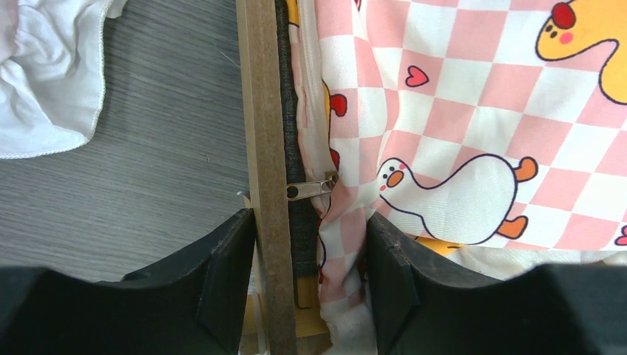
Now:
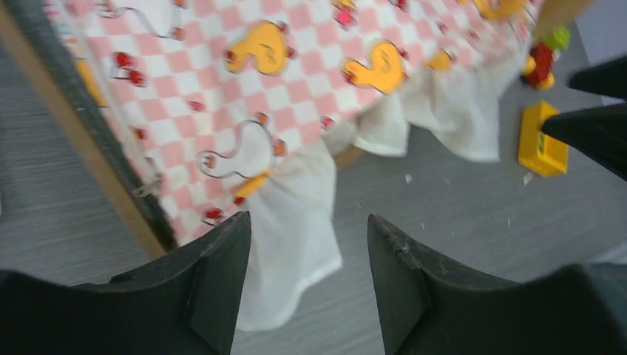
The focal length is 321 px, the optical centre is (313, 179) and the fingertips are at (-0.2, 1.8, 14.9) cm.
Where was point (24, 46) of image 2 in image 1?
out of view
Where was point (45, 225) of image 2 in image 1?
[138, 166]
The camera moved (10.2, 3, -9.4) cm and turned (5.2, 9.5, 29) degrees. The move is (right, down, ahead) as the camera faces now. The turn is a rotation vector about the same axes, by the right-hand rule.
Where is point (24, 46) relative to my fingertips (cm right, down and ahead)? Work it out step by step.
Same point in image 1: out of view, so can't triangulate
Depth by eye: about 19.6 cm
Right of the camera: about -17.9 cm
Down from the camera: about -8.3 cm
Offset = (right, down, depth) - fingertips = (-17.9, -8.3, 19.6) - (-0.2, 1.8, 14.9) = (-17.7, -10.1, 4.7) cm
Would the fingertips close on that exact spot? no
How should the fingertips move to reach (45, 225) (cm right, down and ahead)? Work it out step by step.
Same point in image 1: (138, 166)
Lens distortion: small
Corrected for the turn = (138, 166) rotated by (-5.2, -9.5, -29) degrees = (87, 306)
Shift in y = 306 - 225 = 81 px
Pixels from centre = 306 - 179 = 127 px
Depth = (focal length * move down - pixels from centre * move ahead) / shift = (321 * 3 - 127 * (-9.4)) / 81 = (963 - (-1193.8)) / 81 = 2156.8 / 81 = 26.6 cm
Right of the camera: about -22.6 cm
Down from the camera: about 3.8 cm
Offset = (right, down, depth) - fingertips = (-22.6, 3.8, 26.6) - (-0.2, 1.8, 14.9) = (-22.4, 2.0, 11.7) cm
Would the fingertips close on that exact spot? no
